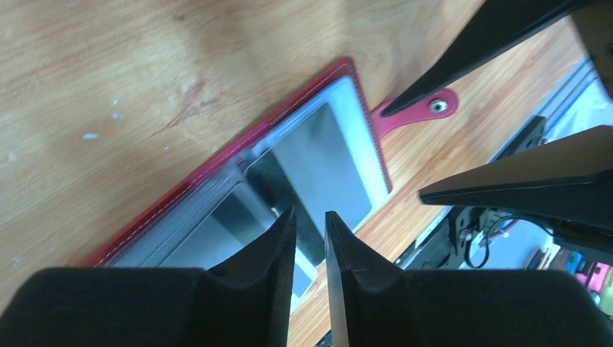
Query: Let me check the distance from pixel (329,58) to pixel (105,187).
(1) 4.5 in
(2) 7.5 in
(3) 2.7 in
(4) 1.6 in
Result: 1
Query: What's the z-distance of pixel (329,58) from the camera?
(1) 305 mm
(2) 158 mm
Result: 2
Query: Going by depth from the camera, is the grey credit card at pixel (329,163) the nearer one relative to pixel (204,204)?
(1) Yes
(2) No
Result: 2
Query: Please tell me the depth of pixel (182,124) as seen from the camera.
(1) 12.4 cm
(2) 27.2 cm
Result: 1
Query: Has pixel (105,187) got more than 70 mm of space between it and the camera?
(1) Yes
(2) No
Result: 1
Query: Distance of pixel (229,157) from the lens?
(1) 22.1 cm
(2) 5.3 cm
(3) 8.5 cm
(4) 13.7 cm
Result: 4
